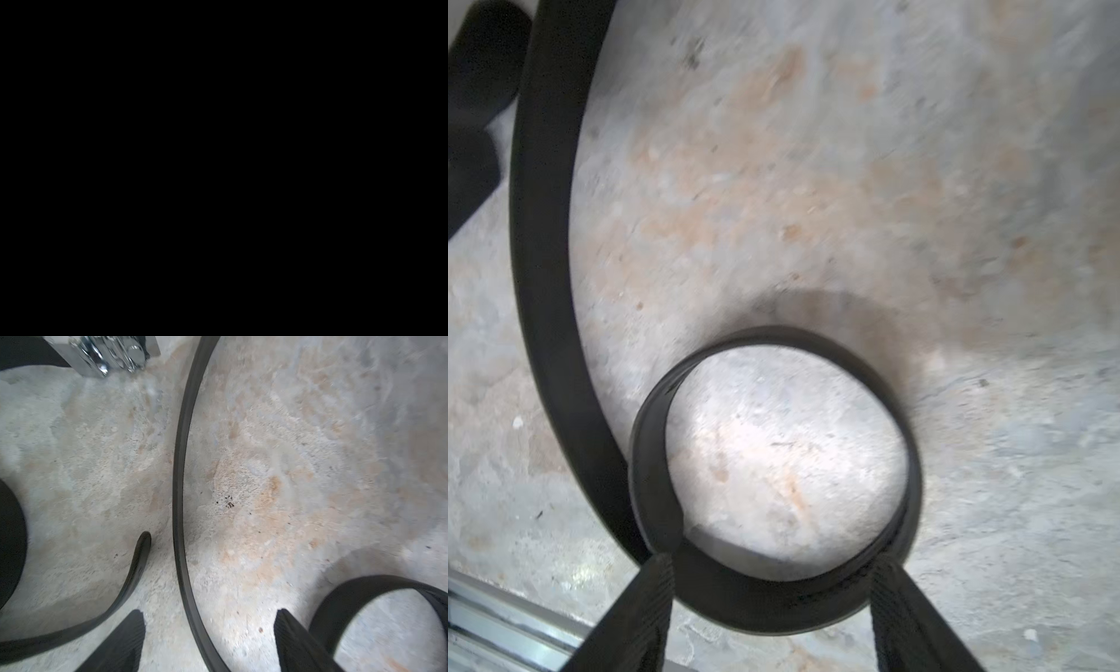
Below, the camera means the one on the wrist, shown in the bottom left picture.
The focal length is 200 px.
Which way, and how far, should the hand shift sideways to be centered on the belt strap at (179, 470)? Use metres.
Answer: Probably 0.028 m left.
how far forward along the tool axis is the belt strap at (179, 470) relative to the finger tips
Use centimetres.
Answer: About 10.0 cm.
